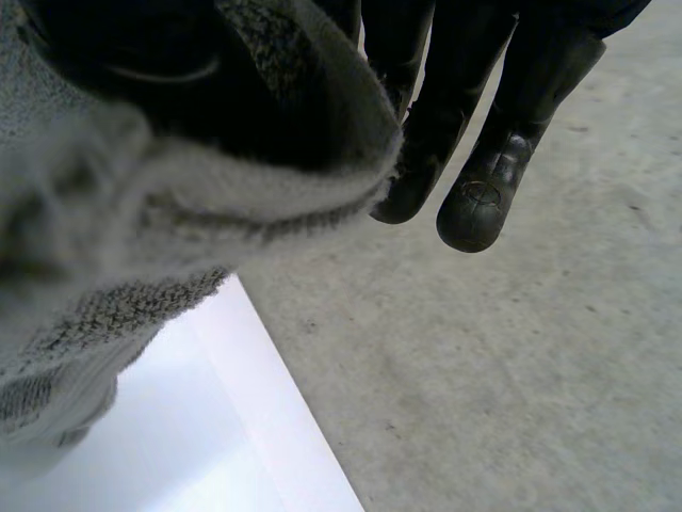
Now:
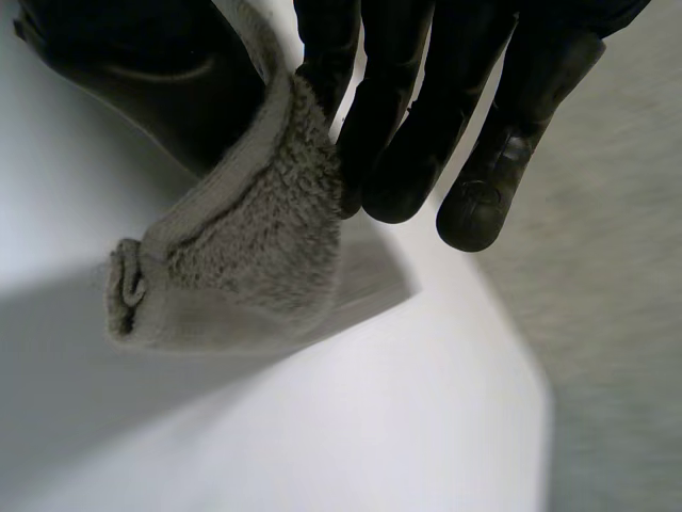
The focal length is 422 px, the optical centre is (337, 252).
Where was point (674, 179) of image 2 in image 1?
[497, 392]
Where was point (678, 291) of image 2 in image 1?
[515, 497]
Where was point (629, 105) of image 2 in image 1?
[456, 326]
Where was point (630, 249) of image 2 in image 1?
[472, 453]
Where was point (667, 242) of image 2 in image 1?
[500, 449]
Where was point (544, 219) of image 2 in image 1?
[399, 421]
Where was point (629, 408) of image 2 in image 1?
out of view
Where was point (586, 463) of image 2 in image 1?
out of view
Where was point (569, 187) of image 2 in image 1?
[417, 392]
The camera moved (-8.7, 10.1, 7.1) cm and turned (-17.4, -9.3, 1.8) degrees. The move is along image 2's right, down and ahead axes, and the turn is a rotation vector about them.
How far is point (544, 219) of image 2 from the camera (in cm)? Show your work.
Match in image 1: (399, 421)
Lens distortion: small
Corrected for the turn = (399, 421) rotated by (17.4, 9.3, -1.8) degrees = (468, 285)
Disparity in x = 468 - 544 = -76 px
Pixels from centre = 468 - 337 = 131 px
Depth = (focal length * move right - pixels from centre * move ahead) / disparity = (422 * (-8.7) - 131 * 7.1) / (-76) = (-3671.4 - 930.1) / (-76) = -4601.5 / (-76) = 60.5 cm
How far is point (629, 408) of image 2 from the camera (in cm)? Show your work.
Match in image 1: out of view, so can't triangulate
Estimated depth: about 60.6 cm
